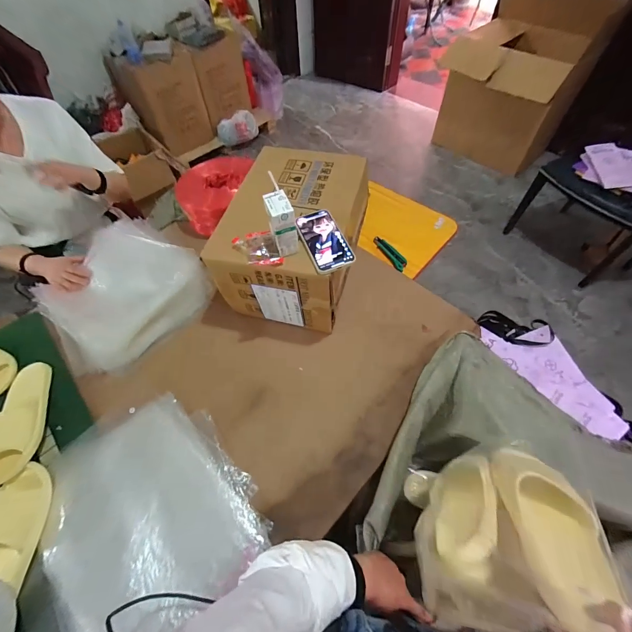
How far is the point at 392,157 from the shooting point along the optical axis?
6.519 feet

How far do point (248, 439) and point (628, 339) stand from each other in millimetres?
1545

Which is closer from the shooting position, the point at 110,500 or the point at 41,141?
the point at 110,500

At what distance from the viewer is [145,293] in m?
0.80

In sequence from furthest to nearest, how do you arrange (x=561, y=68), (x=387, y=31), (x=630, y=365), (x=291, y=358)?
(x=387, y=31) > (x=561, y=68) > (x=630, y=365) > (x=291, y=358)

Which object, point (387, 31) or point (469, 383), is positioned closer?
point (469, 383)

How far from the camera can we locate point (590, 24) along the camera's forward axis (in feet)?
4.71

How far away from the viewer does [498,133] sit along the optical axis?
67.00 inches

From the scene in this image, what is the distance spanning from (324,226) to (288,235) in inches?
3.82

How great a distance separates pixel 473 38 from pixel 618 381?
180.7 centimetres

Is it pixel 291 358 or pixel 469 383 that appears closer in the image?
pixel 469 383

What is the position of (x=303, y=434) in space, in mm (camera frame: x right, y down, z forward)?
(-30, 272, 722)

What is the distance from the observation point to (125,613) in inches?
19.82

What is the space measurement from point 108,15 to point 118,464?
233.5 cm

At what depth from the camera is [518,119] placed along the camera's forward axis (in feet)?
5.23

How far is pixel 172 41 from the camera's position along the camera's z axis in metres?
1.66

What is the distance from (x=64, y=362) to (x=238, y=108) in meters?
1.92

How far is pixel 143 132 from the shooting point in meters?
1.77

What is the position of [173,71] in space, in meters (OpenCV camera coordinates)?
(-0.784, -1.345, 1.724)

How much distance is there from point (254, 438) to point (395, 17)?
264.8cm

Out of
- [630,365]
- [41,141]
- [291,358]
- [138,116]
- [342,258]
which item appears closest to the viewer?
[342,258]

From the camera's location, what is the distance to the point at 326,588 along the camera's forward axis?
34.5 centimetres

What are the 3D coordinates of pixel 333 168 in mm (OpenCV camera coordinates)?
(42, -362, 765)
